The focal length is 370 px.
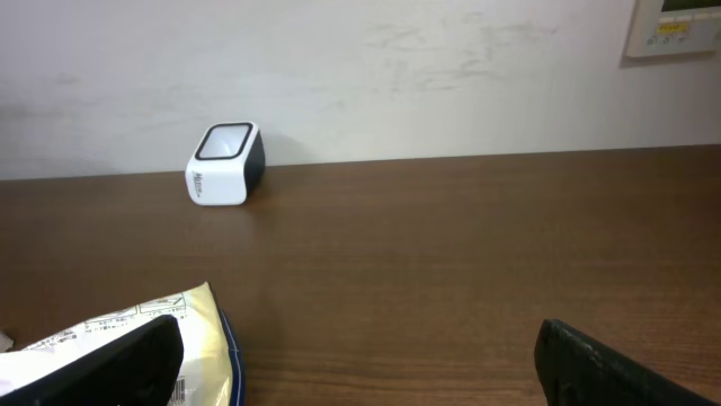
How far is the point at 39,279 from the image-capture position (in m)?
0.421

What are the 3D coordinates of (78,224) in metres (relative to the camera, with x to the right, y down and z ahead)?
(-0.408, 0.034, 0.530)

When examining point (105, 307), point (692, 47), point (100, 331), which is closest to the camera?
point (100, 331)

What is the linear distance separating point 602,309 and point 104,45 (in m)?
0.754

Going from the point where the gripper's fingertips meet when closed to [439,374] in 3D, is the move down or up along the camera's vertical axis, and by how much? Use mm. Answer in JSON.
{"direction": "down", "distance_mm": 94}

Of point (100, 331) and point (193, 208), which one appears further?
point (193, 208)

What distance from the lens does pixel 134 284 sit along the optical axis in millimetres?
397

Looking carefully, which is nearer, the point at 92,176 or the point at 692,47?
the point at 692,47

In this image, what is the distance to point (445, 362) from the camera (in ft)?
0.919

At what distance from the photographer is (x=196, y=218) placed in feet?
1.690

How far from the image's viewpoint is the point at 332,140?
0.628 meters

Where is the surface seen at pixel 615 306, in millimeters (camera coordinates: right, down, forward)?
(224, 90, 313)

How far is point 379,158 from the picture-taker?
25.14 inches

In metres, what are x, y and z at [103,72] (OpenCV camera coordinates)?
(-0.422, -0.214, 0.601)

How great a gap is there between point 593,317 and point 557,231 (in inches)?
5.06

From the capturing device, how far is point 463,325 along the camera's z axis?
0.310m

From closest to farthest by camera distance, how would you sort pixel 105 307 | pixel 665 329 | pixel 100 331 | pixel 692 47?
pixel 100 331, pixel 665 329, pixel 105 307, pixel 692 47

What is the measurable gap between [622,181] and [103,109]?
832mm

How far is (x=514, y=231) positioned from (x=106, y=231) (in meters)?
0.535

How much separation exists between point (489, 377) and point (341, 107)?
17.87 inches

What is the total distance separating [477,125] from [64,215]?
66.2 cm

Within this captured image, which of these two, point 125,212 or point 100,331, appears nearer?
point 100,331

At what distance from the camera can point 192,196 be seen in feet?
1.758

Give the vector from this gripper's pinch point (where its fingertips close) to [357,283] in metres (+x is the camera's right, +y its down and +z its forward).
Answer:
(0.001, 0.047, 0.272)

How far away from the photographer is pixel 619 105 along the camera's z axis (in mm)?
564

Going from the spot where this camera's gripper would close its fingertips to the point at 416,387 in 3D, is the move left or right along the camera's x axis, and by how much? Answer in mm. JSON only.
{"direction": "right", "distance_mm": 43}

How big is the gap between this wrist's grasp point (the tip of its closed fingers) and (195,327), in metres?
0.219
